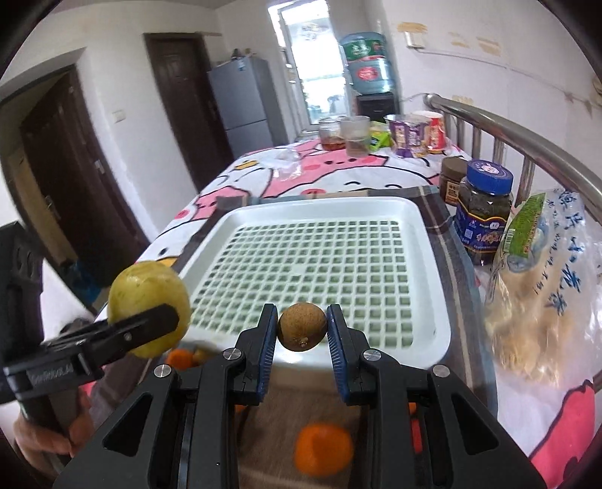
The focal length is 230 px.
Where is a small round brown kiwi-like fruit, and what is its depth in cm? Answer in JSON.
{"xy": [302, 326], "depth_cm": 10.6}
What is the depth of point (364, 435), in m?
0.137
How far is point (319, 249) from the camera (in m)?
0.307
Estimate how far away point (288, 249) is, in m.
0.322
